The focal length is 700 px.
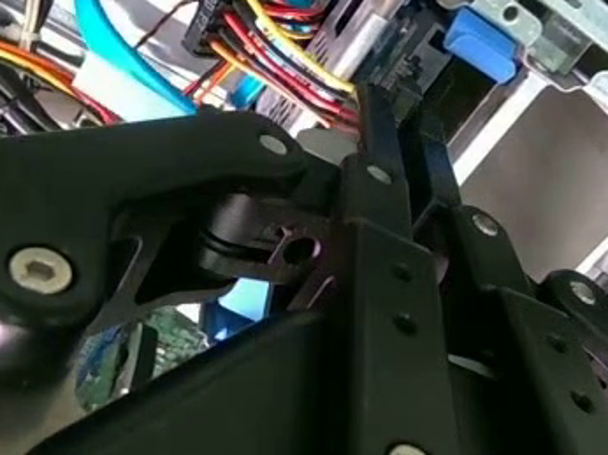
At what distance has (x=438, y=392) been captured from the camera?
0.076 m

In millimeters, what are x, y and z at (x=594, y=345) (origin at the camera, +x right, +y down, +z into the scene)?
(46, 19, 109)

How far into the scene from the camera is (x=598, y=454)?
0.076 m

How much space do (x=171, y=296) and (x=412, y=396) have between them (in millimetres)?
53

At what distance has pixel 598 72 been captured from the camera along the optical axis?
157 millimetres

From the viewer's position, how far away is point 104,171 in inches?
3.53

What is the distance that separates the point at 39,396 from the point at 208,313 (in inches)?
4.93

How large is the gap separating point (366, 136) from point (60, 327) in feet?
0.255

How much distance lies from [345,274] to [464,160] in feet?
0.303

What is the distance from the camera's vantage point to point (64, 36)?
0.309 m

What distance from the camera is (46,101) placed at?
291mm

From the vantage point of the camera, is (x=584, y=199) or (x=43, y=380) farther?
(x=584, y=199)

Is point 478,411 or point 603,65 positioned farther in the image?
point 603,65

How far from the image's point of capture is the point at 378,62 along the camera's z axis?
0.544ft

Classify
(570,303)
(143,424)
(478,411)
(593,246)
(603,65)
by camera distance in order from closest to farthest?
(143,424) < (478,411) < (570,303) < (603,65) < (593,246)

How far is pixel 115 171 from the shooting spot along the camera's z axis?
0.091 meters

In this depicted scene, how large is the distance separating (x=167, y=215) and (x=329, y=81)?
0.243 feet

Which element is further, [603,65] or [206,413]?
[603,65]

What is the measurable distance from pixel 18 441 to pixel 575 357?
68mm

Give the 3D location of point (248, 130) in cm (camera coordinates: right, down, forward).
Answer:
(-0.9, -1.6, 11.3)

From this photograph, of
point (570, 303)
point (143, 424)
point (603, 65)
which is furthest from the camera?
point (603, 65)

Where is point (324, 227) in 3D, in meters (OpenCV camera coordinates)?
(0.003, 0.000, 0.116)

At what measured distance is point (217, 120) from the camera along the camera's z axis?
111 mm
